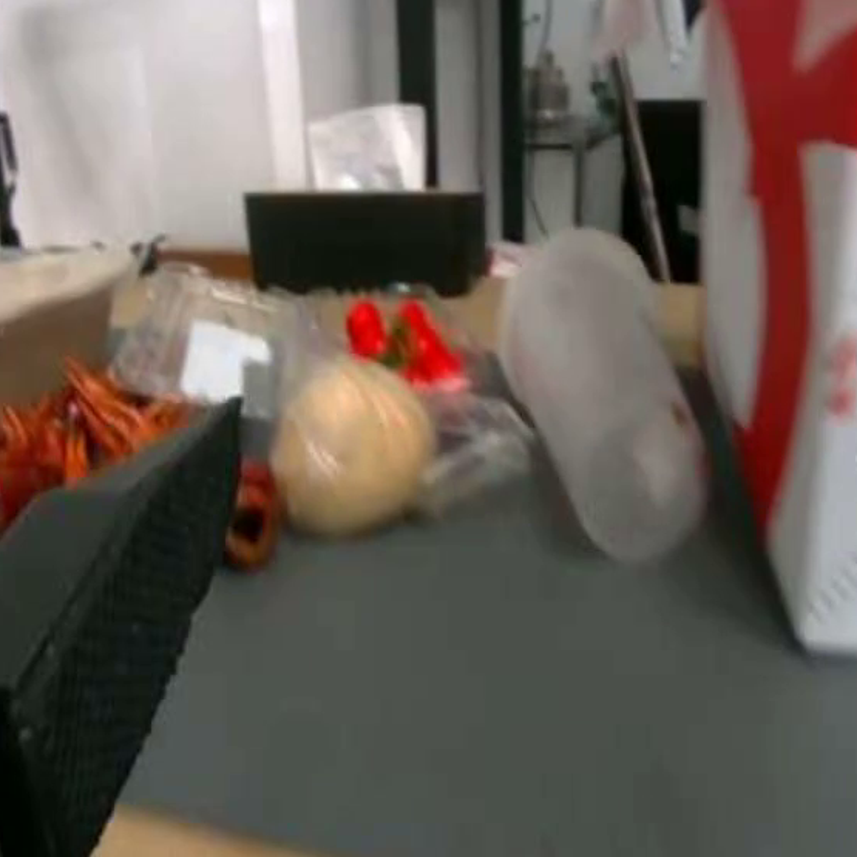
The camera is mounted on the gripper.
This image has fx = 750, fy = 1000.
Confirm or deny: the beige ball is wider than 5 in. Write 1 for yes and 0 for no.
0
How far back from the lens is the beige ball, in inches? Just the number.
13.3
